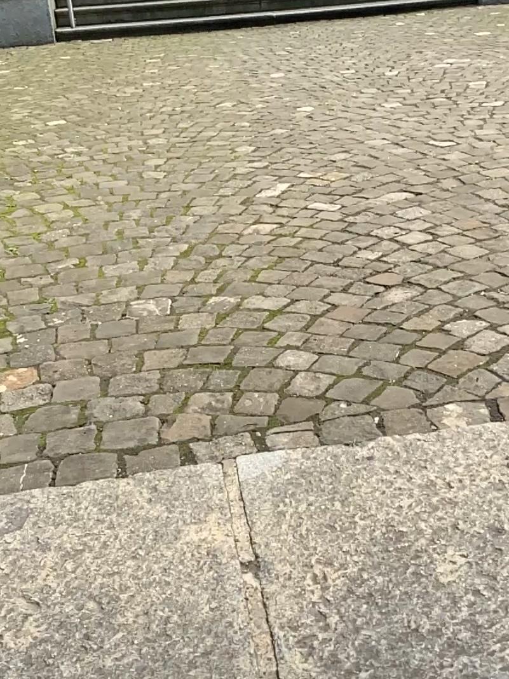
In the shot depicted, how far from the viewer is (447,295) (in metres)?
2.26

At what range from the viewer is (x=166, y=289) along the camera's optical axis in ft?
8.06

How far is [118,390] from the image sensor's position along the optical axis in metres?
1.97

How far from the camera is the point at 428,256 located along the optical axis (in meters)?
2.50

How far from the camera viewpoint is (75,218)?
313 centimetres

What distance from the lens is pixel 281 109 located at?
4489 millimetres

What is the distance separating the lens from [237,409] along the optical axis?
72.3 inches

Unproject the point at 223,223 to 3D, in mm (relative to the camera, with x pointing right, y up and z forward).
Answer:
(-89, 336, 2925)

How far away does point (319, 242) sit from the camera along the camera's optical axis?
2.68m

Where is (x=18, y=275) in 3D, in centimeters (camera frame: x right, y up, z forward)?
(-61, 17, 266)

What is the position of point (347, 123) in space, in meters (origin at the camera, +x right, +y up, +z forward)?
(0.37, 0.86, 4.01)

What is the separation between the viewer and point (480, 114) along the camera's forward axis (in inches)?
156
